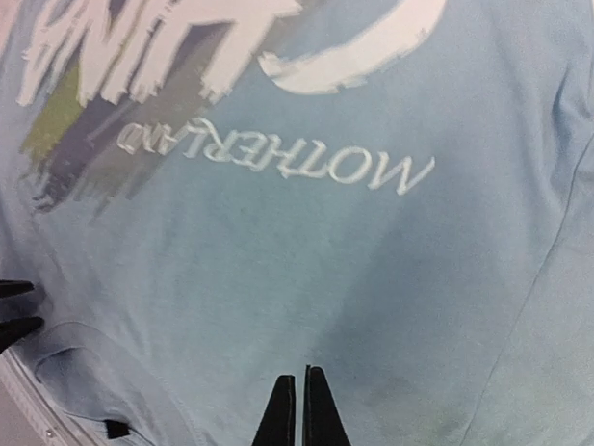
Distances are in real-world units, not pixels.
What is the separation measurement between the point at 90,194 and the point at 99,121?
1.76 inches

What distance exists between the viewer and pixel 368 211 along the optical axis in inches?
4.99

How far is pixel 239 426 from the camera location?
15.0 cm

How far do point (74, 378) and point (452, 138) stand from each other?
0.28 metres

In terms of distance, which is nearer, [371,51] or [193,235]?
[371,51]

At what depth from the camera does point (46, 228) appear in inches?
7.71

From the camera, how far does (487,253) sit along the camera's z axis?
0.368 feet

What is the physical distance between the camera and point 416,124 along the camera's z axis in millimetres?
119

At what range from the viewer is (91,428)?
198 mm

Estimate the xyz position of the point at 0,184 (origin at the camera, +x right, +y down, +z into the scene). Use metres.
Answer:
(-0.285, -0.037, 0.229)

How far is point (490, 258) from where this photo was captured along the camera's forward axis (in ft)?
0.37

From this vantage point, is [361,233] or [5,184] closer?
[361,233]

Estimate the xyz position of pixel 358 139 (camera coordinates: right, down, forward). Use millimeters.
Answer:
(24, -33, 127)

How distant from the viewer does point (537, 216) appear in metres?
0.10

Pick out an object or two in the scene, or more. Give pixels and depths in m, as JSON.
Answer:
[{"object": "white word MOTHERLAND", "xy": [276, 160], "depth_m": 0.137}]

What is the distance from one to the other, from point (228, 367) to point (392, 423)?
8.2cm

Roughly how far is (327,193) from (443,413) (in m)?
0.11
